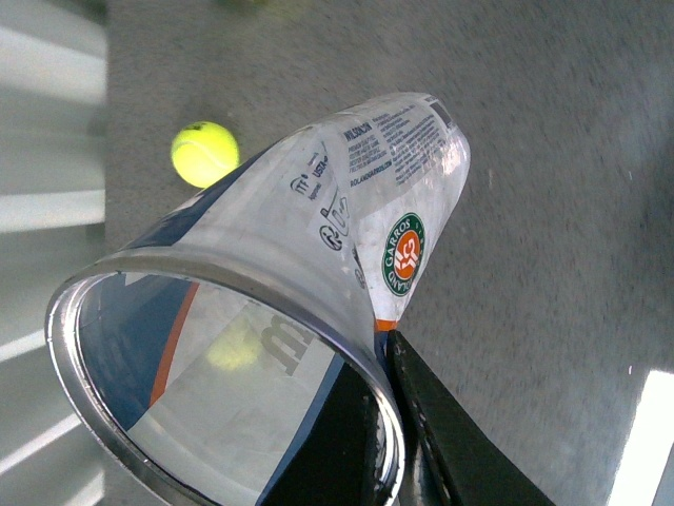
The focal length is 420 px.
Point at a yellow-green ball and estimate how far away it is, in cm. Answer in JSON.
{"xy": [204, 150], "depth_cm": 41.7}
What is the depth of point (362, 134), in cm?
13.3
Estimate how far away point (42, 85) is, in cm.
44.6
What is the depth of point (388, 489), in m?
0.086
